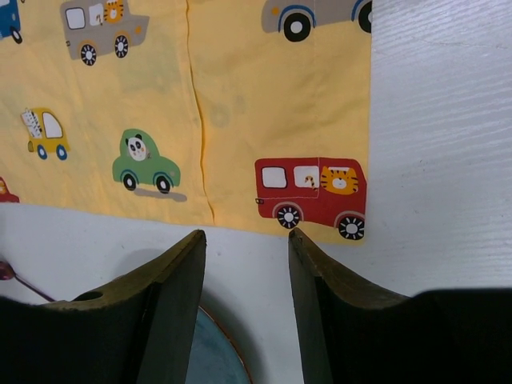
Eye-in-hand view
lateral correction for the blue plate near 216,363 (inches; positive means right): -1.4
